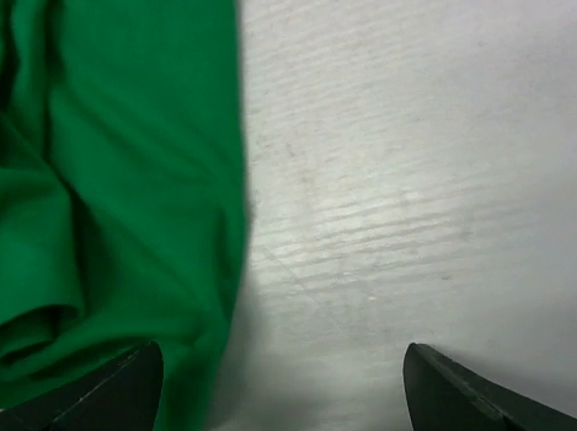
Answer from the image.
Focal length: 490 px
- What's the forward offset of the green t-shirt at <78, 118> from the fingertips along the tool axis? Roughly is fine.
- 4in from the fingertips.
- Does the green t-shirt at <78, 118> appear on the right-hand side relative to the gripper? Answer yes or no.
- No.
